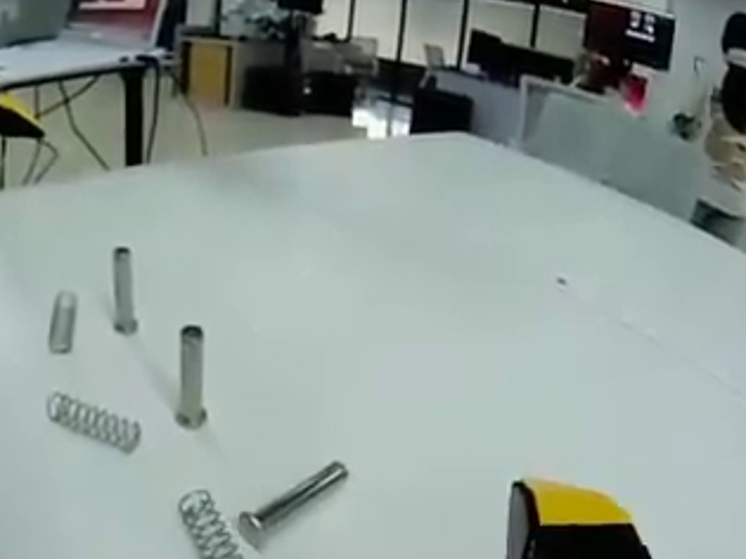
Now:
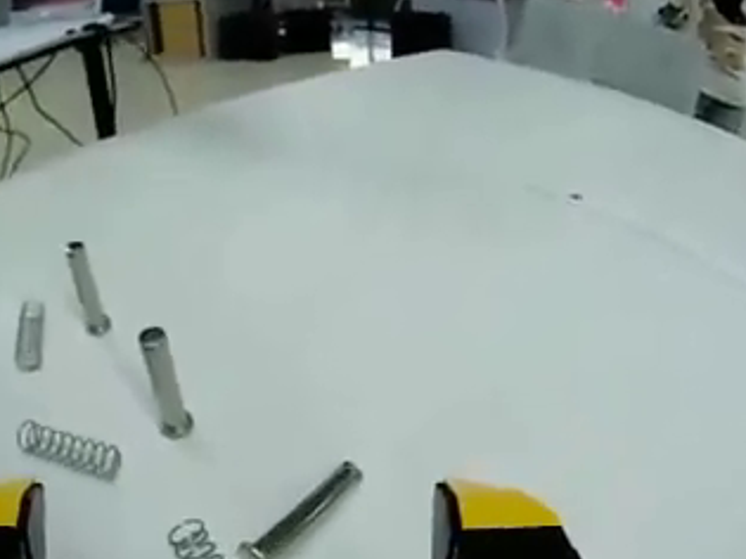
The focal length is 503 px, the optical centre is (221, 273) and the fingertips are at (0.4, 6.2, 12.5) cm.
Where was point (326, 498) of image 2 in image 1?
[317, 487]
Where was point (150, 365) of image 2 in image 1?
[184, 359]
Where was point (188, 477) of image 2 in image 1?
[198, 459]
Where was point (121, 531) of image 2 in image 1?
[136, 495]
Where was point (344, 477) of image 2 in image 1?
[333, 473]
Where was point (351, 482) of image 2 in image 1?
[339, 478]
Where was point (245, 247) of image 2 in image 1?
[264, 281]
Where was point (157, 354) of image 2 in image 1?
[194, 349]
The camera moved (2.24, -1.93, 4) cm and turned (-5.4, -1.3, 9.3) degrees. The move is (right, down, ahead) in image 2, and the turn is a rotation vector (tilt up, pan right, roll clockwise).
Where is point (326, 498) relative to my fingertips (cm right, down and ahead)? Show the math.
In image 1: (317, 487)
Lens distortion: large, but it has little effect on this depth
With the camera's turn undone = (317, 487) rotated by (5.4, 1.3, -9.3) degrees = (354, 416)
Shift in y = 416 − 498 = -82 px
Pixels from centre = 416 − 273 = 143 px
Depth = (focal length × move down − pixels from centre × move ahead) / shift = (503 × (-1.93) − 143 × 4) / (-82) = (-970.79 − 572) / (-82) = -1542.79 / (-82) = 18.8 cm
Right of the camera ≈ 4.3 cm
Down from the camera ≈ 9.2 cm
Offset = (right, down, depth) − fingertips = (4.3, 9.2, 18.8) − (0.4, 6.2, 12.5) = (3.9, 3.0, 6.3) cm
Is that point where the fingertips would close? no
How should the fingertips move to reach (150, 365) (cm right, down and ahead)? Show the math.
In image 1: (184, 359)
Lens distortion: small
With the camera's turn undone = (184, 359) rotated by (5.4, 1.3, -9.3) degrees = (206, 315)
Shift in x = 206 − 150 = 56 px
Pixels from centre = 206 − 221 = -15 px
Depth = (focal length × move right − pixels from centre × move ahead) / shift = (503 × 2.24 − (-15) × 4) / 56 = (1126.72 − (-60)) / 56 = 1186.72 / 56 = 21.2 cm
Right of the camera = (x − centre x) × depth / focal length = (150 − 221) × 21.2 / 503 = -3.0 cm
Down from the camera = (y − centre y) × depth / focal length = (365 − 273) × 21.2 / 503 = 3.9 cm
Offset = (right, down, depth) − fingertips = (-3.0, 3.9, 21.2) − (0.4, 6.2, 12.5) = (-3.4, -2.3, 8.7) cm
Is that point where the fingertips would close? no
